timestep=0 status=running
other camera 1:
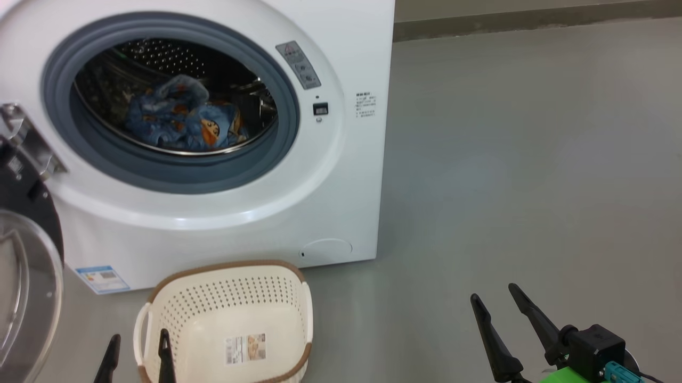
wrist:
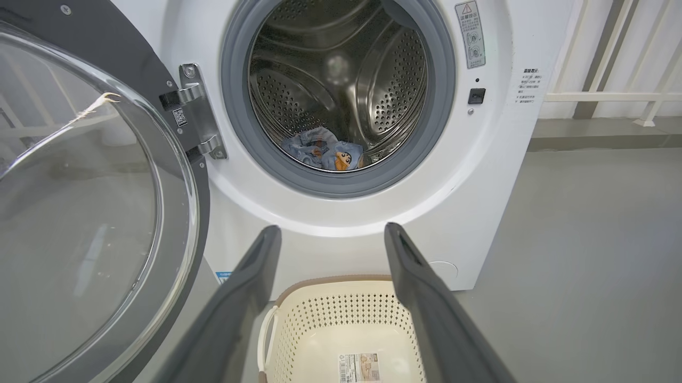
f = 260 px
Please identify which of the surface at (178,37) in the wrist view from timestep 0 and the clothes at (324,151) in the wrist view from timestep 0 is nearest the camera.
The surface at (178,37) in the wrist view from timestep 0
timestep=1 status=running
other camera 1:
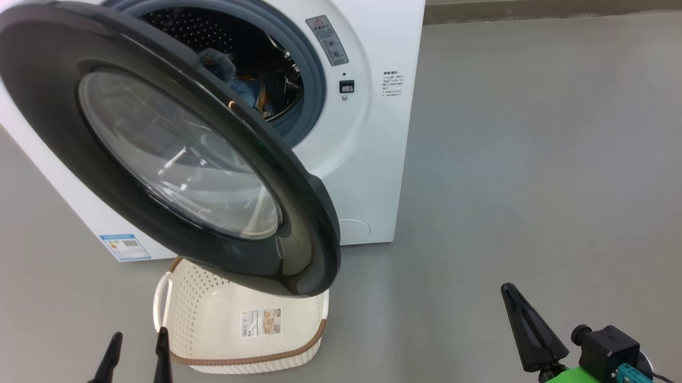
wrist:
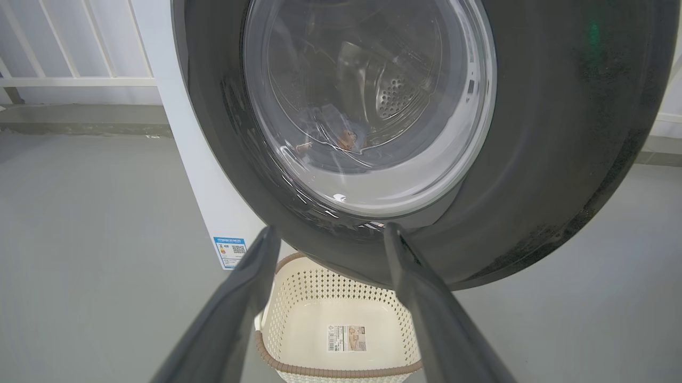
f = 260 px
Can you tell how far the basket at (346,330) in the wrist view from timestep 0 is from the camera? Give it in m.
0.537 m
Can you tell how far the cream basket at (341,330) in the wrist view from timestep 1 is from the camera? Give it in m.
0.521 m
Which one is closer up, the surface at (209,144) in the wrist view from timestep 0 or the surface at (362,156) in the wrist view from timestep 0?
The surface at (209,144) in the wrist view from timestep 0
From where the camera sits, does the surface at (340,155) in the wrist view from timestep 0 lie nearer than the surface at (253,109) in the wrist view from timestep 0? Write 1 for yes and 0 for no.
0
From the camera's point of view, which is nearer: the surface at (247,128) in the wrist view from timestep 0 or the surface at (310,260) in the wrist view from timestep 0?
The surface at (247,128) in the wrist view from timestep 0
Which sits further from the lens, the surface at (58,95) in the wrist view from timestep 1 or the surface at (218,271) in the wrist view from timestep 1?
The surface at (58,95) in the wrist view from timestep 1
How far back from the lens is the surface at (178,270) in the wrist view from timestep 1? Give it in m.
0.624 m
